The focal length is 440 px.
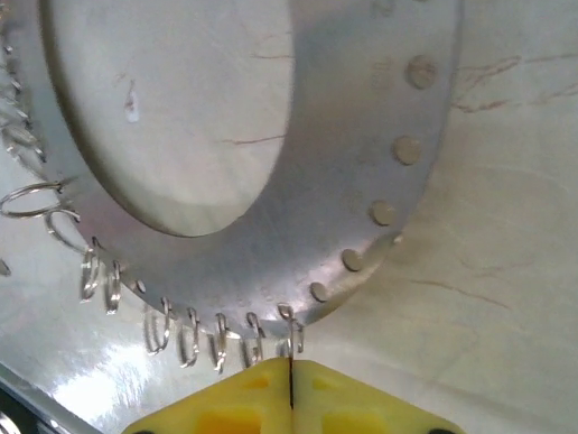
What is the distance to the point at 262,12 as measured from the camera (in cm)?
8.6

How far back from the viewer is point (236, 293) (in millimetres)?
109

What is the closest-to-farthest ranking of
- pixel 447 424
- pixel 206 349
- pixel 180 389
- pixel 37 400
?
pixel 447 424 < pixel 206 349 < pixel 180 389 < pixel 37 400

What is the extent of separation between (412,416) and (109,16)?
0.366ft

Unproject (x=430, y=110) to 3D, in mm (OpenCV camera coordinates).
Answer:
(23, -17, 72)

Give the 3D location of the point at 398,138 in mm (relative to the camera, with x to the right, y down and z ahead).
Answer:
(19, -13, 75)

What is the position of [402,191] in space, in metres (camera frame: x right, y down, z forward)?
(0.020, -0.005, 0.079)

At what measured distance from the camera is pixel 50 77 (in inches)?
5.09

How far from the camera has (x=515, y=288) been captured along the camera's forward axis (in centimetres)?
7.8

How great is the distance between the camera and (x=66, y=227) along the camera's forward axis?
160mm

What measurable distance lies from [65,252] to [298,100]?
12.8 centimetres

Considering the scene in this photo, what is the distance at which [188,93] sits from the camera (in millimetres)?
104

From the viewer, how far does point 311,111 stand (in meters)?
0.083

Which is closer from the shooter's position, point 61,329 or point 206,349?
point 206,349

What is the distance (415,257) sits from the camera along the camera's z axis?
8.7 cm

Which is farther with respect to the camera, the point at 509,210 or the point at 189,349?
the point at 189,349

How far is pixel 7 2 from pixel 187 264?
9.5 centimetres

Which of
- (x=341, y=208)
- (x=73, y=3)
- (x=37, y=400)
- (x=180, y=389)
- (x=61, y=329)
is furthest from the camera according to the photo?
(x=37, y=400)

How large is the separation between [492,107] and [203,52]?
0.061 metres

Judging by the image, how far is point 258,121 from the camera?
0.096m

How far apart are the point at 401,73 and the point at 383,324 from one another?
0.053 metres

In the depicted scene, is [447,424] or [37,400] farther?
[37,400]
